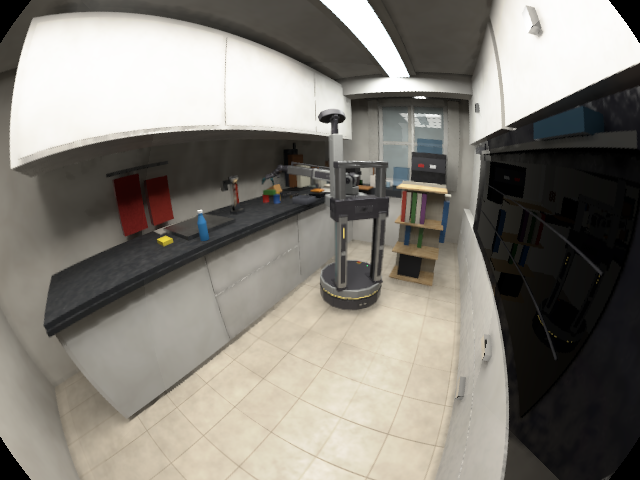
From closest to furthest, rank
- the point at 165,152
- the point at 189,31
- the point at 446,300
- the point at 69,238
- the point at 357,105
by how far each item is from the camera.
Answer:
1. the point at 189,31
2. the point at 69,238
3. the point at 165,152
4. the point at 446,300
5. the point at 357,105

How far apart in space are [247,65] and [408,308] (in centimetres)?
258.0

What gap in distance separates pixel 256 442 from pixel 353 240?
10.396ft

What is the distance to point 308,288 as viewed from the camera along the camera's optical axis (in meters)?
2.42

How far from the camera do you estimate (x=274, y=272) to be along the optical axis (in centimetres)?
199.5

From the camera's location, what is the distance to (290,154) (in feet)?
9.72

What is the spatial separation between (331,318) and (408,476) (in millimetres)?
1455

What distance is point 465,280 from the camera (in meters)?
1.96

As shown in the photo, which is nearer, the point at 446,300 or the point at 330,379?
the point at 330,379

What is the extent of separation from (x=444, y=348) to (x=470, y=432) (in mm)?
971

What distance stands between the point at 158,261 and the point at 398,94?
3282 millimetres

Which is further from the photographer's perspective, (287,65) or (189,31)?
(287,65)

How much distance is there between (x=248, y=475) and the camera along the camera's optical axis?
2.201 ft

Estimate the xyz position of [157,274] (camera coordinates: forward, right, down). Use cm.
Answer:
(99.4, -87.7, 18.6)

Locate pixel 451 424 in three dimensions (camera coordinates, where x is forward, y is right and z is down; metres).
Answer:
(0.835, 0.756, 1.061)

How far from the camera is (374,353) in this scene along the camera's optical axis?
1.53m

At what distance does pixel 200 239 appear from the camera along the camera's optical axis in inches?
53.71

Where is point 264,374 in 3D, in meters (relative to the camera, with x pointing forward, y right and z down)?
(1.371, -0.392, 0.949)

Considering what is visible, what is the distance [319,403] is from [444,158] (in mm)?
2985

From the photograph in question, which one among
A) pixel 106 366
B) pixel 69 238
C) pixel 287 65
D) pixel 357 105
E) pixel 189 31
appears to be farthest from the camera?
pixel 357 105

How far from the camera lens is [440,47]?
1399 mm

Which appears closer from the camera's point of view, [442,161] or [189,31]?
[189,31]

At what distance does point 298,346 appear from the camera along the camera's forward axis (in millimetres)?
1639
